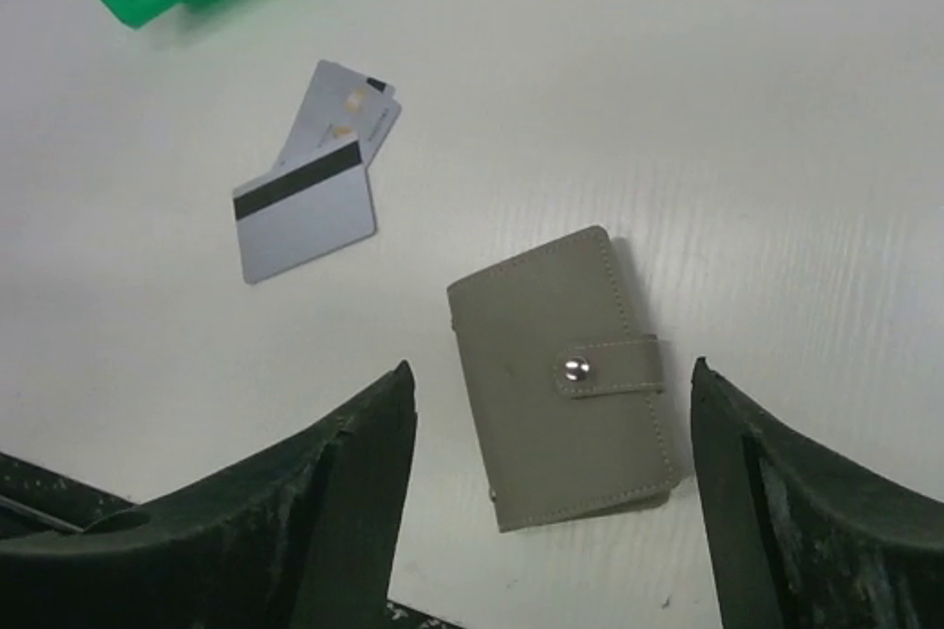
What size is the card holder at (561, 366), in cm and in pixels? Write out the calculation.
Physical size ≈ 10.4 cm
Edges: (535, 248), (596, 512)
Apparent size = √((596 - 535)² + (512 - 248)²) = 271 px
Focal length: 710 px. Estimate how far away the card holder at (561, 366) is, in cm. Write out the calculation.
Distance = focal length × physical size / apparent size = 710 × 10.4 / 271 = 27.2 cm
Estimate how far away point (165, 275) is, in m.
0.39
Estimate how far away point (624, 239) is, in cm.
28.8
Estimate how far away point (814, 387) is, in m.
0.25
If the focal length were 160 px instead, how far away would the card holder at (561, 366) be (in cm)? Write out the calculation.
Distance = focal length × physical size / apparent size = 160 × 10.4 / 271 = 6.1 cm
